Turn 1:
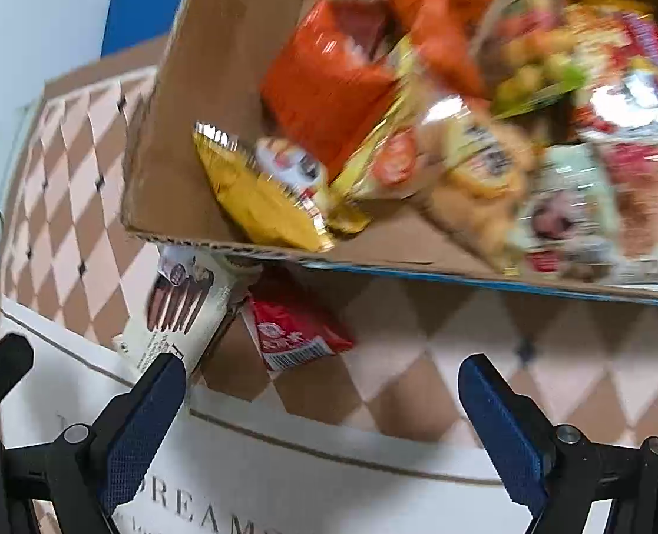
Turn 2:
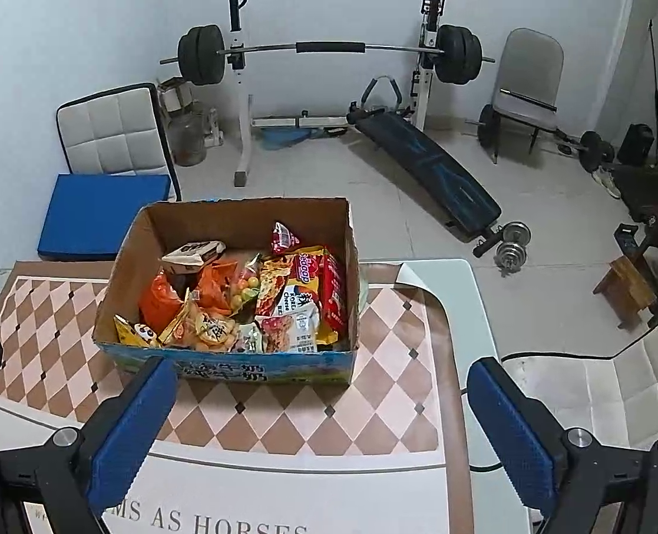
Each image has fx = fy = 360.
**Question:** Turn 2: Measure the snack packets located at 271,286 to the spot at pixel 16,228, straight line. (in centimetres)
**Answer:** 89.1 cm

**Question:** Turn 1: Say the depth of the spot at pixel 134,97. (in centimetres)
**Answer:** 29.2 cm

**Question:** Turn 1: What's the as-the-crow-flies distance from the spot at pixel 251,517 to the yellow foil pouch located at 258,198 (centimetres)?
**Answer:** 22.4 cm

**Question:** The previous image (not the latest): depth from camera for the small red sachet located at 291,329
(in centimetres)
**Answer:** 19.2 cm

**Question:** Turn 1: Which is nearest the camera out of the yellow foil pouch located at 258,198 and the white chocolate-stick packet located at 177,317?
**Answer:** the yellow foil pouch

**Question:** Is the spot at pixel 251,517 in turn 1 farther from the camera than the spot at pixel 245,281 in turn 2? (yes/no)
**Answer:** no

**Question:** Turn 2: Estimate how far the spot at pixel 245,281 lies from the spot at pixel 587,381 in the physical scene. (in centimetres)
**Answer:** 86.8 cm

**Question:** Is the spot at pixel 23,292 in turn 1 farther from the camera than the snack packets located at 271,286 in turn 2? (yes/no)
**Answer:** no

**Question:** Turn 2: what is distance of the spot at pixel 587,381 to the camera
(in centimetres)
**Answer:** 73.7 cm

